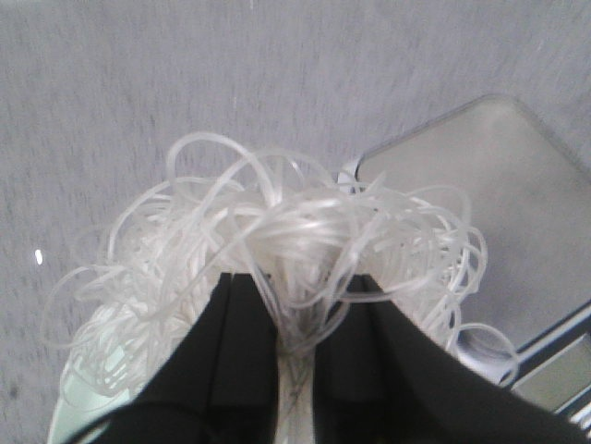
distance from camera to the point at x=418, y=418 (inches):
2.6
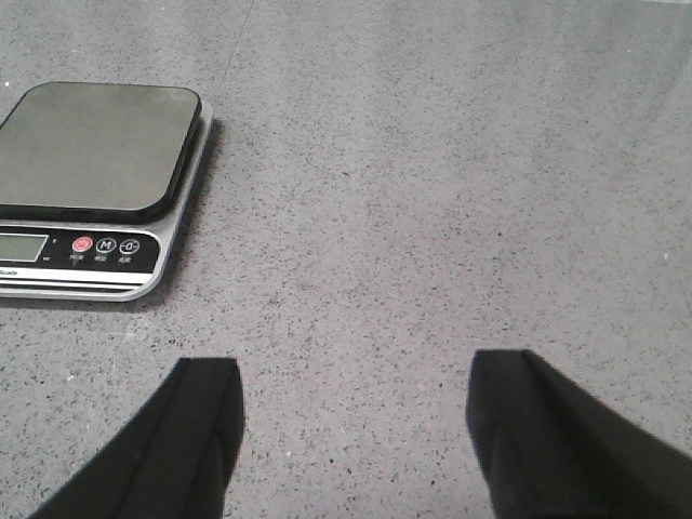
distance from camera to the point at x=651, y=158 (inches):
17.7
